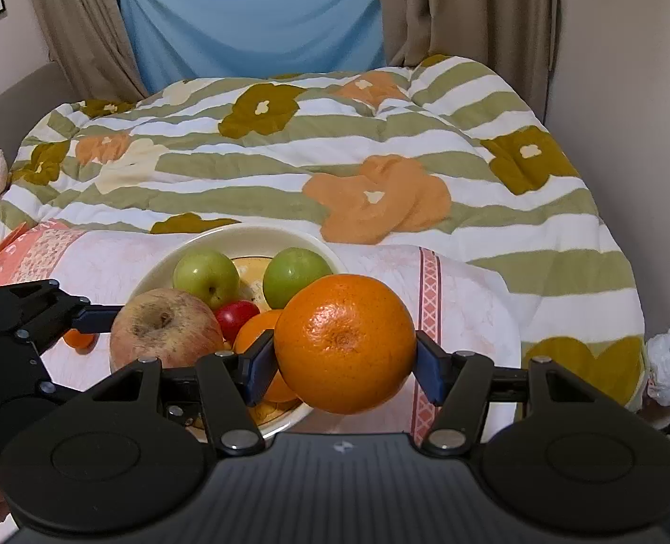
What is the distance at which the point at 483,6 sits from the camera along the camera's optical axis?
80.1cm

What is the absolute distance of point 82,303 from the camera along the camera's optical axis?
0.567 ft

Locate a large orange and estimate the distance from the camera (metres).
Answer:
[344, 343], 0.111 metres

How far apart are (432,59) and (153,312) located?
1079 millimetres

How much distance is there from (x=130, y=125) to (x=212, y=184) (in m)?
0.644

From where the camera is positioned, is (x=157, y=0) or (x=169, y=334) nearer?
(x=169, y=334)

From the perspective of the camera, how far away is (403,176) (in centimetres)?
64.7

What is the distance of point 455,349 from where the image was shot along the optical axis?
9.45 inches

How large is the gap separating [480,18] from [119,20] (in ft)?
4.716

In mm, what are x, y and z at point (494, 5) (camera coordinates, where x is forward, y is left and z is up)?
(821, -523, 869)

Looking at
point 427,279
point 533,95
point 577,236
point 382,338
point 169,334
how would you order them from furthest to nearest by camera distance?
point 533,95, point 577,236, point 427,279, point 169,334, point 382,338

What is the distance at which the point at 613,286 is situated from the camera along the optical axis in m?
0.404

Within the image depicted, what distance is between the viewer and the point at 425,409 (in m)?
0.218

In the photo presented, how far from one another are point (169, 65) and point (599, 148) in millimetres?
1712

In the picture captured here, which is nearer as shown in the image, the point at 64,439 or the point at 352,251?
the point at 64,439

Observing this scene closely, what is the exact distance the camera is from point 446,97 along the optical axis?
2.766 feet

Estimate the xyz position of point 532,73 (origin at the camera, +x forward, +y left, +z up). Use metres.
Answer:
(0.961, -0.700, 0.699)

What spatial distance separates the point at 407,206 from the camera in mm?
599
